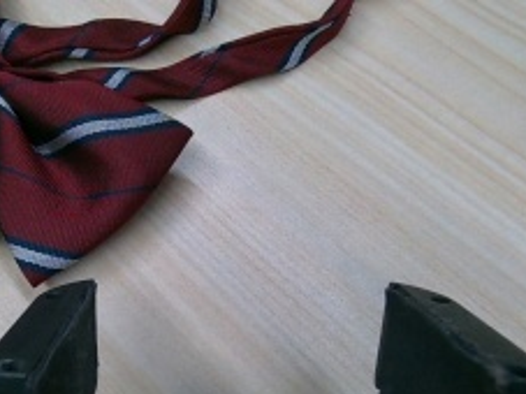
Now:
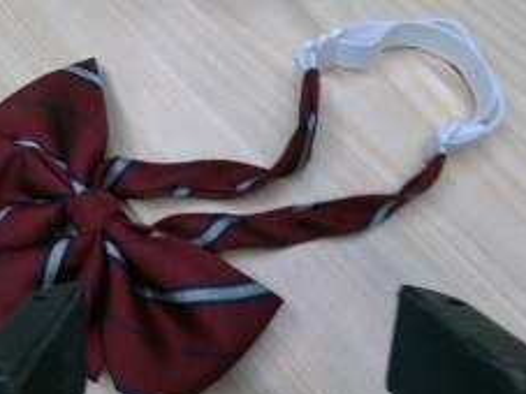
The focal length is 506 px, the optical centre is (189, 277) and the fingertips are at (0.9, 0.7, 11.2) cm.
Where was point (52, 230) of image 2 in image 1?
out of view
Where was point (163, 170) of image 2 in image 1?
[56, 33]
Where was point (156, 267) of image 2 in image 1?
[45, 106]
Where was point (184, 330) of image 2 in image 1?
[82, 171]
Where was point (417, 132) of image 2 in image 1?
out of view
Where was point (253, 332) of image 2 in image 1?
[161, 164]
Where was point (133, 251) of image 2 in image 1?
[19, 94]
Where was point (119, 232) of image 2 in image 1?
[2, 78]
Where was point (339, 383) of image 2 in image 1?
[271, 227]
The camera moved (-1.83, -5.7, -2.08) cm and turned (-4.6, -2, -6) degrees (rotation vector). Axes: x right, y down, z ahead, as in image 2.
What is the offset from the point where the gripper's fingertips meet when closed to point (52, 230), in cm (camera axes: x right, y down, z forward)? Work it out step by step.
In image 1: out of view, so can't triangulate
Depth by eye: about 16.2 cm
Right of the camera = (x - centre x) * depth / focal length = (52 - 189) * 16.2 / 506 = -4.4 cm
Down from the camera = (y - centre y) * depth / focal length = (230 - 277) * 16.2 / 506 = -1.5 cm
From the fingertips = (right, down, depth) - fingertips = (-4.4, -1.5, 16.2) - (0.9, 0.7, 11.2) = (-5.3, -2.2, 5.0) cm
If I closed now, would that point be between the fingertips? no
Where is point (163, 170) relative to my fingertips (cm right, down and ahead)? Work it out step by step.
In image 1: (56, 33)
Lens distortion: small
Corrected for the turn = (56, 33) rotated by (4.6, 2, 6) degrees = (98, -29)
Shift in y = -29 - 170 = -199 px
Pixels from centre = -29 - 277 = -306 px
Depth = (focal length * move down - pixels from centre * move ahead) / shift = (506 * (-5.7) - (-306) * (-2.08)) / (-199) = (-2884.2 - 636.48) / (-199) = -3520.68 / (-199) = 17.7 cm
Right of the camera = (x - centre x) * depth / focal length = (163 - 189) * 17.7 / 506 = -0.9 cm
Down from the camera = (y - centre y) * depth / focal length = (170 - 277) * 17.7 / 506 = -3.7 cm
From the fingertips = (right, down, depth) - fingertips = (-0.9, -3.7, 17.7) - (0.9, 0.7, 11.2) = (-1.8, -4.4, 6.5) cm
If I closed now, would that point be between the fingertips? no
